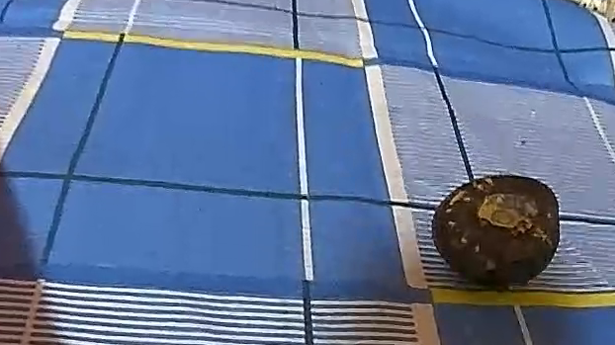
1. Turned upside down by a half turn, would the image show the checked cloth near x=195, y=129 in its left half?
no
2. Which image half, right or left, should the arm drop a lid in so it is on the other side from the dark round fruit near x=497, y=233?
left
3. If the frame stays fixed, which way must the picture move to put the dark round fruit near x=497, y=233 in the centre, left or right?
left
